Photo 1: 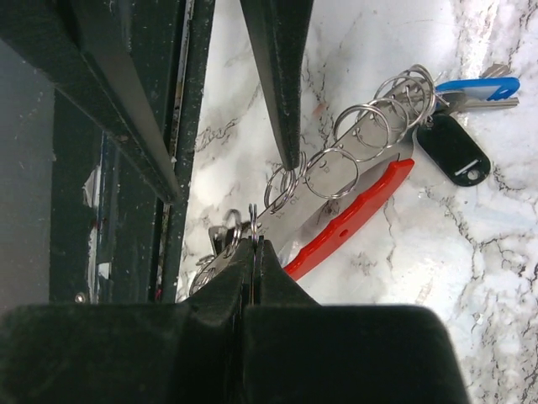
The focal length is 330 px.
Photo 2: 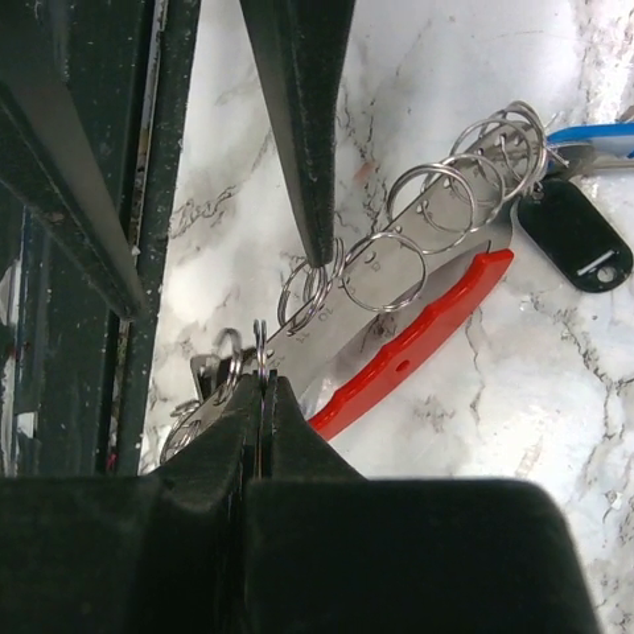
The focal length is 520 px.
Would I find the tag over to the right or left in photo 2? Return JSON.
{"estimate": "right"}
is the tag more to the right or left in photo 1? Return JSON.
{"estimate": "right"}
